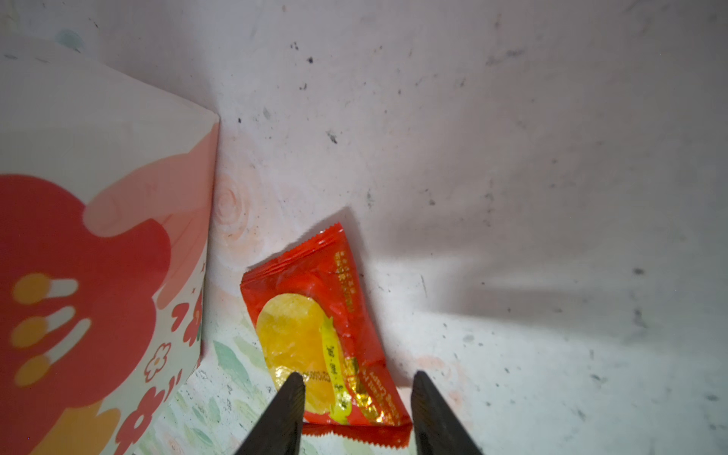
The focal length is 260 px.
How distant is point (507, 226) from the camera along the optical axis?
0.09 m

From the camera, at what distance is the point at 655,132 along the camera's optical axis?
2.74 inches

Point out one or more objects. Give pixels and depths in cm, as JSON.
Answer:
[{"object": "bag", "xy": [99, 236], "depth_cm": 9.3}, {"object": "small red sachet", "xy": [322, 327], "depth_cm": 12.6}]

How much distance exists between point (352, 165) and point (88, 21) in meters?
0.21

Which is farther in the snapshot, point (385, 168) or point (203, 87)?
point (203, 87)

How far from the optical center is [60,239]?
82 mm

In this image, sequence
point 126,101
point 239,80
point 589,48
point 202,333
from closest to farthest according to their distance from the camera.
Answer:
point 589,48 → point 126,101 → point 239,80 → point 202,333

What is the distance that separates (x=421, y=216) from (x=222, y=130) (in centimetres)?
12.0

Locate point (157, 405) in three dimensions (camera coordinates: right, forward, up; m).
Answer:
(-0.123, 0.157, -0.094)

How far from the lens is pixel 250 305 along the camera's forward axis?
15.1cm

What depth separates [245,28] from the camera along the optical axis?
11.9 centimetres

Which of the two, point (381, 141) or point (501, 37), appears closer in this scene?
point (501, 37)

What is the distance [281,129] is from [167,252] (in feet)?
0.26

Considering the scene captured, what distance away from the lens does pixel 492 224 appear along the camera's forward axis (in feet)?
0.31

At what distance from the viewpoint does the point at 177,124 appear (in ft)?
0.40

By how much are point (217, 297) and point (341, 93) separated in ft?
0.53

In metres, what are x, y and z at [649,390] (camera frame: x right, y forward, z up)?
(0.099, 0.086, -0.047)

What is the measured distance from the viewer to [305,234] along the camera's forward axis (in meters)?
0.14
